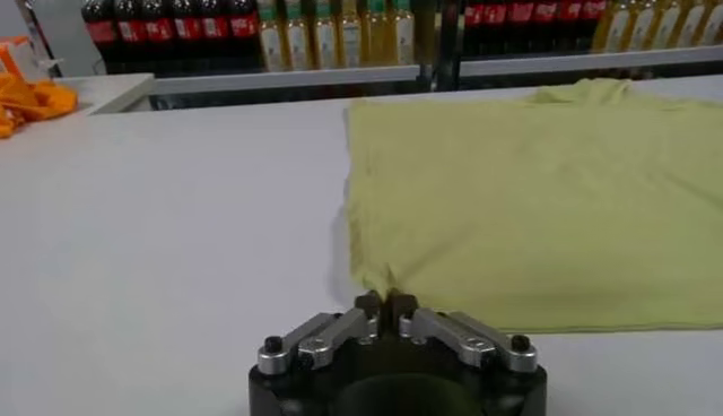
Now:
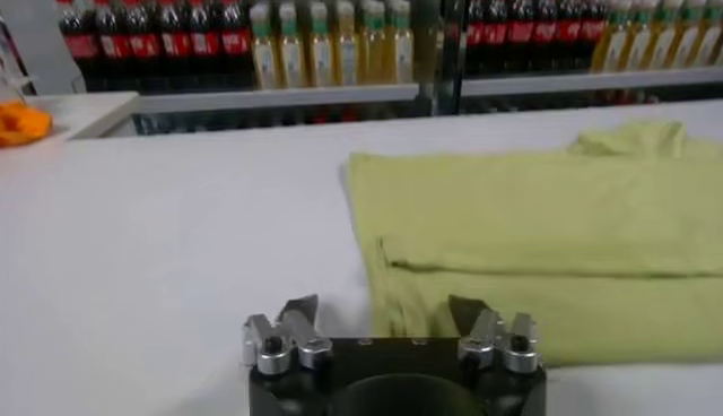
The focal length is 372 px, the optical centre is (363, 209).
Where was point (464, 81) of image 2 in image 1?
[463, 62]
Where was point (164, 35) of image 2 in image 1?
[176, 20]
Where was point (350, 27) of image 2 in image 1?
[353, 10]
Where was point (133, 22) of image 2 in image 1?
[148, 7]
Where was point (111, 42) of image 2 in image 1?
[128, 27]
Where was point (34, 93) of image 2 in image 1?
[60, 75]
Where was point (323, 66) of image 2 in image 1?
[327, 48]
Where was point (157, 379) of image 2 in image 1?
[165, 286]
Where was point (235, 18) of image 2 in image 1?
[242, 2]
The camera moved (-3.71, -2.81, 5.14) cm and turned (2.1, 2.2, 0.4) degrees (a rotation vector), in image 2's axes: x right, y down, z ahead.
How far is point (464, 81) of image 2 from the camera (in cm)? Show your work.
Same point in image 1: (463, 62)
Lens distortion: small
Without the rotation = (463, 62) rotated by (-2.1, -2.2, -0.4) degrees = (446, 78)
Disparity in x = 446 - 464 = -18 px
Pixels from centre = 446 - 363 = 83 px
Depth = (focal length · move right - pixels from centre · move ahead) / disparity = (372 · (-3.71) - 83 · 5.14) / (-18) = (-1380.12 - 426.62) / (-18) = -1806.74 / (-18) = 100.4 cm
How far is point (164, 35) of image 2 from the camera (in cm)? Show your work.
Same point in image 1: (176, 20)
Lens distortion: small
Without the rotation = (176, 20) rotated by (-2.1, -2.2, -0.4) degrees = (160, 35)
Disparity in x = 160 - 164 = -4 px, too small to triangulate
Depth by eye ≈ 88.9 cm
